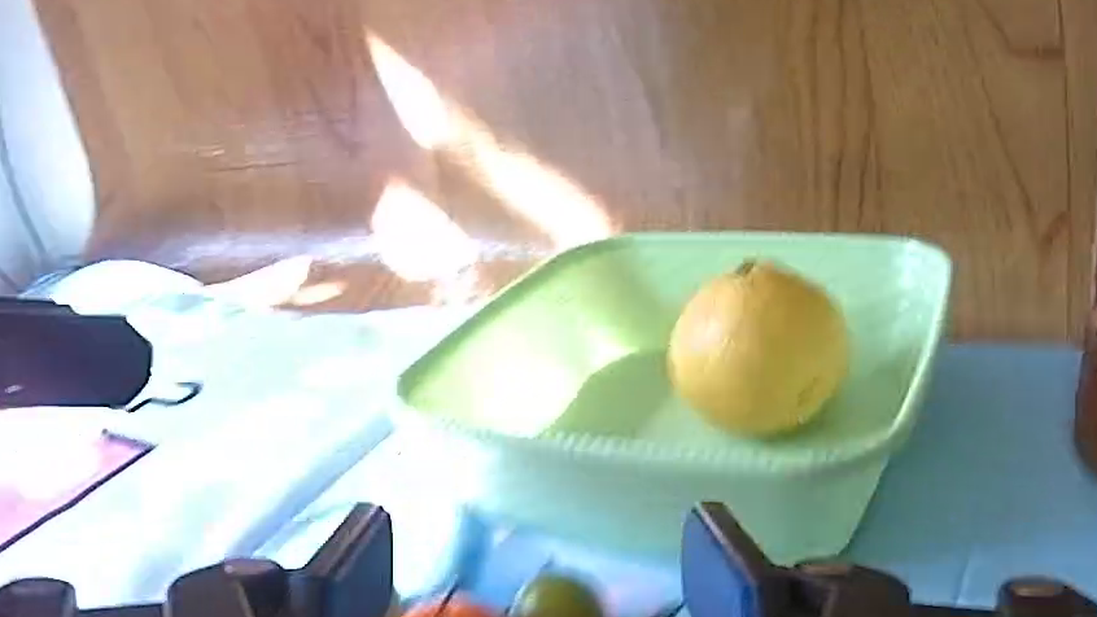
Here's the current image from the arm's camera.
Please provide the camera-relative position of the yellow lemon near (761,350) as an (x, y, z) triple in m, using the convention x right, y down, z forward.
[0.079, 0.019, 0.326]
